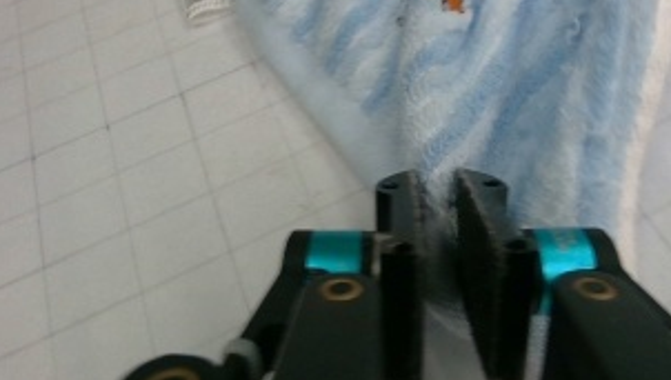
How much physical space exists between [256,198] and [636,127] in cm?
9.4

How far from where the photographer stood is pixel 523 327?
7.5cm

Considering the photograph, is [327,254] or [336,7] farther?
[336,7]

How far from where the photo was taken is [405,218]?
0.268ft

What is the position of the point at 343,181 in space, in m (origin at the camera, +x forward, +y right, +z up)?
(0.129, 0.002, 0.002)

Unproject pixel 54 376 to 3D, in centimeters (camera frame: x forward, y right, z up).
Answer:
(12.0, -6.6, -4.4)

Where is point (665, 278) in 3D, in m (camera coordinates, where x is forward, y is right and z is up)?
(0.100, 0.074, -0.020)

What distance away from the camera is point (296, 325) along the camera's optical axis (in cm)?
6.2

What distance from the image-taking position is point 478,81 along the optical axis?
12.2cm

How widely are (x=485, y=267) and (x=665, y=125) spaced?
70 mm

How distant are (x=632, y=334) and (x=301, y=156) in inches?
3.78

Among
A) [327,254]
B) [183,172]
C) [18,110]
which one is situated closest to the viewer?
[327,254]

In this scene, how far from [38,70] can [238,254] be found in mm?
107

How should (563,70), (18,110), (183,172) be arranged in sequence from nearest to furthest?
(563,70)
(183,172)
(18,110)

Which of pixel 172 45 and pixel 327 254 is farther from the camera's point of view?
pixel 172 45

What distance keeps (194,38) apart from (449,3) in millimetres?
86

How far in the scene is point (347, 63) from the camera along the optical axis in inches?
5.74

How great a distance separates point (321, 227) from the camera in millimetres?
123

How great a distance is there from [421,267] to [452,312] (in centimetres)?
2.4

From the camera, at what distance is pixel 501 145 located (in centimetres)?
11.1

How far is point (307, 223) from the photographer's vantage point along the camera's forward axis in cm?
12.5

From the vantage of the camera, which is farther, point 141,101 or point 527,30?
point 141,101

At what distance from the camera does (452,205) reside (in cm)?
10.3
